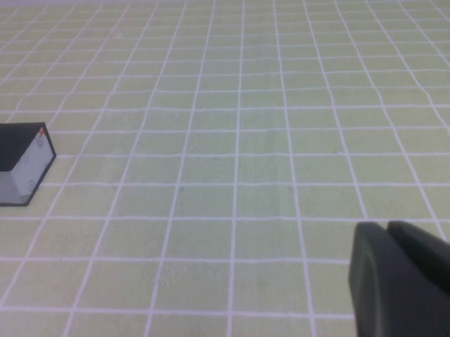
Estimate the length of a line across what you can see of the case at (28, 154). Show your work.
True size ~ 6.9 cm
Edges: (28, 123), (28, 203)
Size in the image = 203 - 123 = 80 px
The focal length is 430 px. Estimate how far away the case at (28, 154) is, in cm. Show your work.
Distance from the camera = focal length * true size / size in the image = 430 * 6.9 / 80 = 37.1 cm
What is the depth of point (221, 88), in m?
0.468
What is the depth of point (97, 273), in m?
0.290
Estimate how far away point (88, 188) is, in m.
0.356
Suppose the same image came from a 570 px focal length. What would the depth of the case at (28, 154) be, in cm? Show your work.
Distance from the camera = focal length * true size / size in the image = 570 * 6.9 / 80 = 49.2 cm
